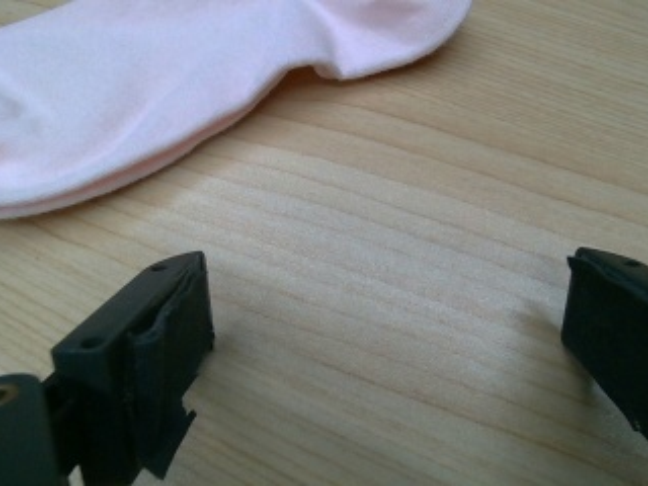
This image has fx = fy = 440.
The distance of pixel 347,262 from the sock at 126,92 is about 0.082 m.
Measured from the camera, pixel 357,252 is 0.113 m away.
Pixel 171,262 and pixel 357,252 are 0.047 m apart.
As for the sock at 126,92 and pixel 572,359, the farther away is the sock at 126,92.
Seen from the camera, pixel 171,262 lies at a depth of 0.084 m.
The camera sees pixel 505,410 at a depth of 0.093 m.
The real-world distance between pixel 574,258 and pixel 505,55 is approximately 0.093 m.
